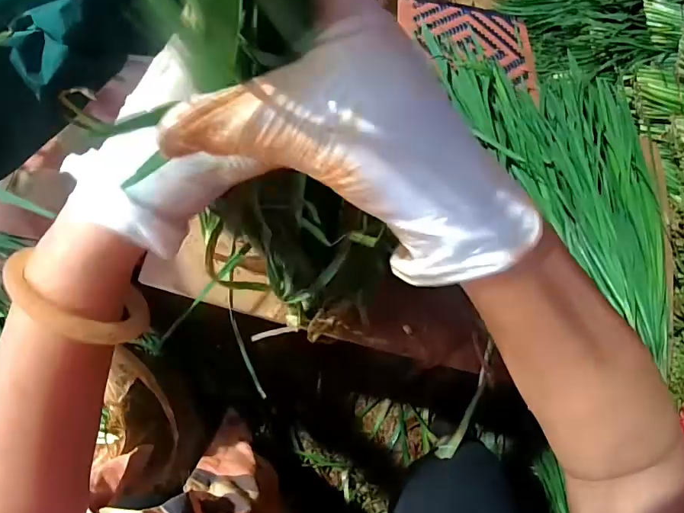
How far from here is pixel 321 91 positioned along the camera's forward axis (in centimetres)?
13.9

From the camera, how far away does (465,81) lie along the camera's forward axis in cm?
59.6

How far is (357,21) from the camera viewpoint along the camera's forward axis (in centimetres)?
13.8

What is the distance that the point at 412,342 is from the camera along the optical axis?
0.491 metres

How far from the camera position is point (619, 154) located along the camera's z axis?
1.850ft

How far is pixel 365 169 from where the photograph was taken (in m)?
0.147

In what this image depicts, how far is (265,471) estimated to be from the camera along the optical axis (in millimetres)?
628

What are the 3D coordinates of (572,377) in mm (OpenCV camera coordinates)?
(108, 53, 192)

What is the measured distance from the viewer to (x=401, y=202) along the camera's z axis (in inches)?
5.95

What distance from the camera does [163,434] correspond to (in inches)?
22.46
